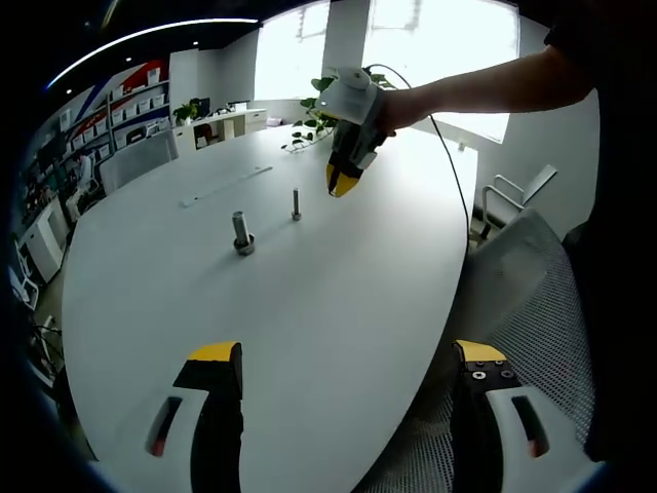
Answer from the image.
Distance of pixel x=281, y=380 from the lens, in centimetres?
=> ~18.4 centimetres
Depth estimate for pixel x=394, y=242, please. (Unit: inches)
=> ~14.5 inches
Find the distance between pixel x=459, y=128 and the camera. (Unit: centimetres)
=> ~188.6 centimetres
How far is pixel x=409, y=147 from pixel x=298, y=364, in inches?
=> ~43.8 inches
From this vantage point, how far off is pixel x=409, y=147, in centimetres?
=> ~100.5 centimetres
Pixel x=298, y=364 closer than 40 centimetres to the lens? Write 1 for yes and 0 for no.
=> 1
